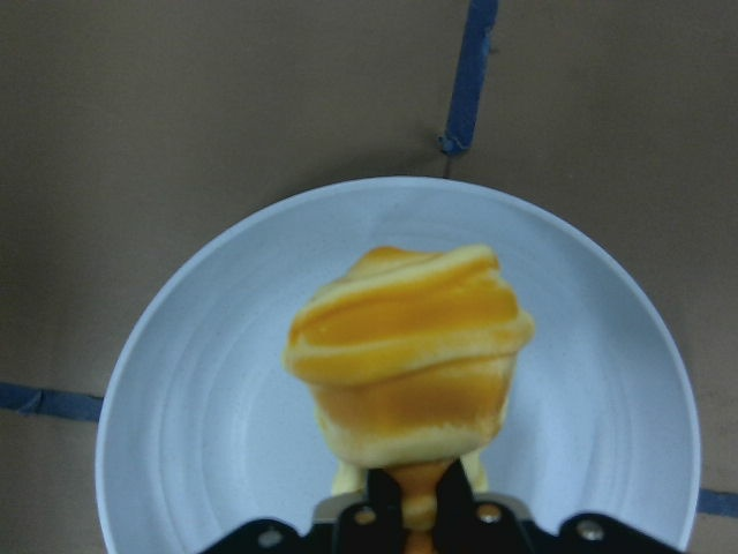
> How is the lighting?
Dim, with a slightly soft image.
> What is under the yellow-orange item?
A pale round plate is under it.
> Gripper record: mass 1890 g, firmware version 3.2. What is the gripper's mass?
The gripper's mass is 1890 g.
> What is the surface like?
It is a plain brown surface with strips of blue tape on it.
> whether the bread at 409,346 is farther from the viewer than the plate at 196,381
Return JSON.
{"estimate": false}
> How far into the scene is the surface at 582,354, counting from the camera? Answer in inches. Return JSON.
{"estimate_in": 7.6}
